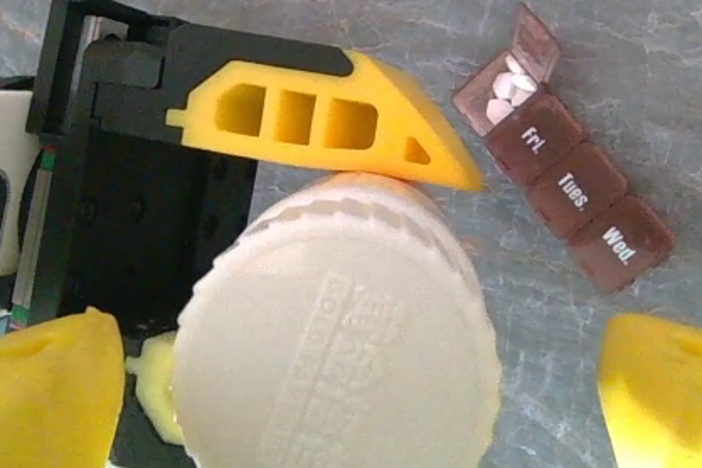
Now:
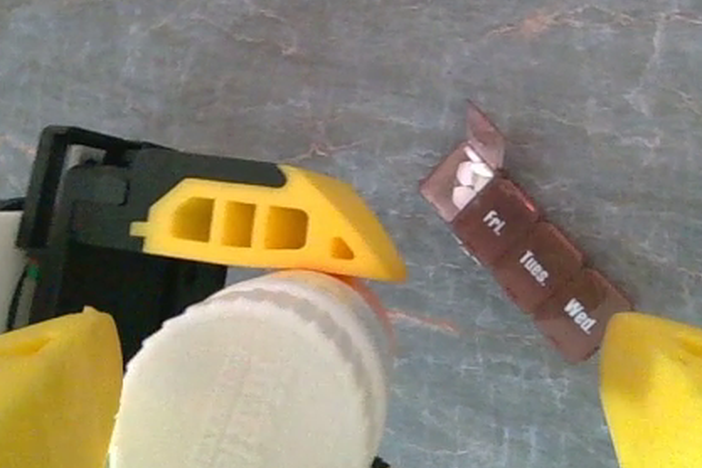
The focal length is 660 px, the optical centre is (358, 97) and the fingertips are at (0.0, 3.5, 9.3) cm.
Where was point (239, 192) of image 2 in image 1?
[297, 80]
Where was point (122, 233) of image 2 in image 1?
[155, 121]
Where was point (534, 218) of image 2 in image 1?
[579, 138]
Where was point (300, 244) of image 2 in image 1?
[366, 144]
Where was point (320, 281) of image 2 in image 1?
[402, 190]
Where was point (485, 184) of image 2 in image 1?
[526, 98]
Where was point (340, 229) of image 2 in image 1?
[415, 129]
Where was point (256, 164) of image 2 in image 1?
[318, 48]
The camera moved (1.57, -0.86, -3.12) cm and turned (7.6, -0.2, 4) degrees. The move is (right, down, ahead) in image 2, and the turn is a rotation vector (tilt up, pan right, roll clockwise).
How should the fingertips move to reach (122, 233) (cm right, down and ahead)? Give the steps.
In image 1: (155, 121)
Lens distortion: too large to triangulate
Depth by eye: about 16.3 cm
Right of the camera = (x - centre x) * depth / focal length = (122 - 358) * 16.3 / 660 = -5.8 cm
Down from the camera = (y - centre y) * depth / focal length = (233 - 97) * 16.3 / 660 = 3.4 cm
Offset = (right, down, depth) - fingertips = (-5.8, 3.4, 16.3) - (0.0, 3.5, 9.3) = (-5.8, -0.1, 7.0) cm
Between the fingers? no
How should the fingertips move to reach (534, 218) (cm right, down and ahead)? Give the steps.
In image 1: (579, 138)
Lens distortion: small
Without the rotation = (579, 138) rotated by (-7.6, 0.2, -4) degrees = (591, 211)
Parallax in x = 591 - 534 = 57 px
Pixels from centre = 591 - 358 = 233 px
Depth = (focal length * move right - pixels from centre * move ahead) / parallax = (660 * 1.57 - 233 * (-3.12)) / 57 = (1036.2 - (-726.96)) / 57 = 1763.16 / 57 = 30.9 cm
Right of the camera = (x - centre x) * depth / focal length = (534 - 358) * 30.9 / 660 = 8.2 cm
Down from the camera = (y - centre y) * depth / focal length = (218 - 97) * 30.9 / 660 = 5.7 cm
Offset = (right, down, depth) - fingertips = (8.2, 5.7, 30.9) - (0.0, 3.5, 9.3) = (8.2, 2.2, 21.6) cm
Between the fingers? no
